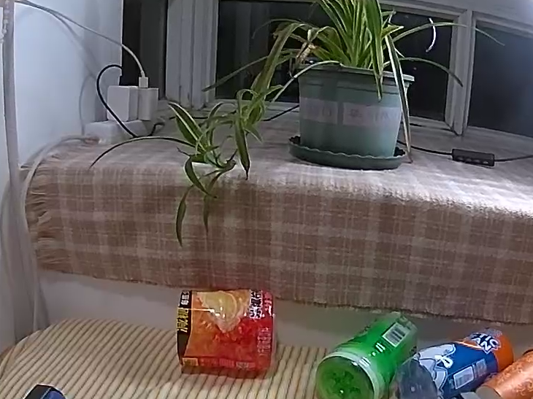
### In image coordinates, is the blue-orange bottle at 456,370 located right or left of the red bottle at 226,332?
Right

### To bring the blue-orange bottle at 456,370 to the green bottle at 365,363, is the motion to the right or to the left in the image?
Left

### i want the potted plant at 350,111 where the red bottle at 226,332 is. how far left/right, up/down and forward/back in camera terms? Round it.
14 cm to the left, 24 cm down, 6 cm back

